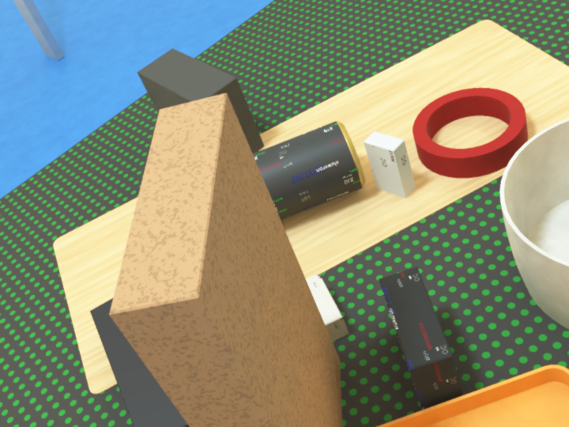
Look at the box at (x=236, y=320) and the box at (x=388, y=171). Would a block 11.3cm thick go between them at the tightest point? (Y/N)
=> Y
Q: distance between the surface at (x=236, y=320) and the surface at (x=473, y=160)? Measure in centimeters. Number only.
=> 37.4
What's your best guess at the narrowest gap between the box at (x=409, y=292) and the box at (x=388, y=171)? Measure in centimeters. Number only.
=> 13.3
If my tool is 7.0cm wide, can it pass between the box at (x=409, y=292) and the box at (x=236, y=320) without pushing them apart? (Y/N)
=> N
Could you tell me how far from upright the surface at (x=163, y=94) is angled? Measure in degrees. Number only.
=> 0
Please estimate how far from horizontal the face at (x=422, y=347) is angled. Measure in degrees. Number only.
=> 0
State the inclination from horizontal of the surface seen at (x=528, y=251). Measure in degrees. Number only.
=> 89
